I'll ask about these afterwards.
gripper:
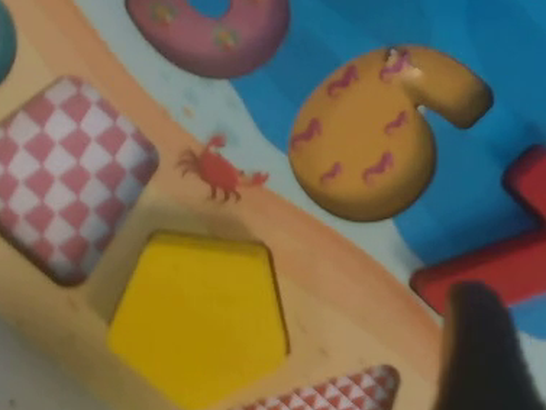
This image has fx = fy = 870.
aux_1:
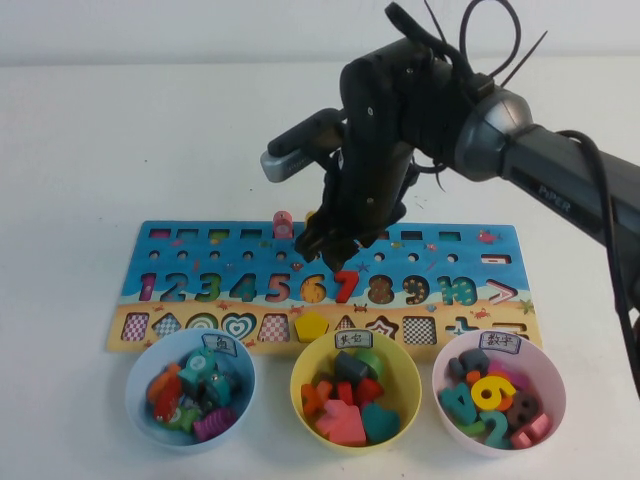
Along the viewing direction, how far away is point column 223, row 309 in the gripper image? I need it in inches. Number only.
6.9
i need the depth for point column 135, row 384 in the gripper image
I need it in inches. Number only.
7.3
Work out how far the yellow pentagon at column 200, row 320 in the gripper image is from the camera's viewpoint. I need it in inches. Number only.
6.9
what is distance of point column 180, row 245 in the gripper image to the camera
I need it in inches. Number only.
6.8
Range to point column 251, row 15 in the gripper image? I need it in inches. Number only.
6.7
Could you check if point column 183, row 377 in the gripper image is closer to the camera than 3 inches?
no
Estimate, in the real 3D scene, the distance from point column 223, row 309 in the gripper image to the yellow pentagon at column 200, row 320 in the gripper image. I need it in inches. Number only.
0.2
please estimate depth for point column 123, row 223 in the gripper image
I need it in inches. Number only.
7.0
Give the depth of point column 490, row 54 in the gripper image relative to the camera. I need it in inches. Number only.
6.6
